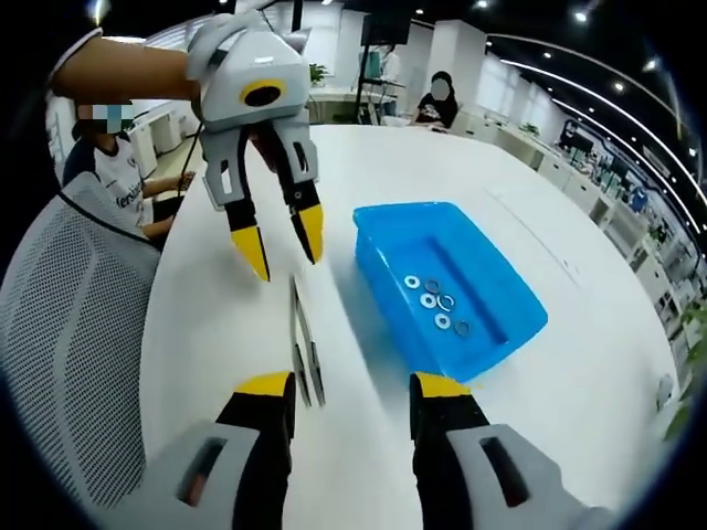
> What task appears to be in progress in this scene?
The grippers appear to be about to pick up the tweezers, possibly to handle the small washers in the bin.
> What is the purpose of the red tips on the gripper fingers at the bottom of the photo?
The tips of those gripper fingers are yellow rather than red, and their purpose cannot be determined from the photo.
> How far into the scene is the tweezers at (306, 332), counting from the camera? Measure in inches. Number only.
7.0
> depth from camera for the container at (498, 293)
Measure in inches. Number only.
7.5
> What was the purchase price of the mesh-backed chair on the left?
The purchase price of the chair cannot be determined from the photo.
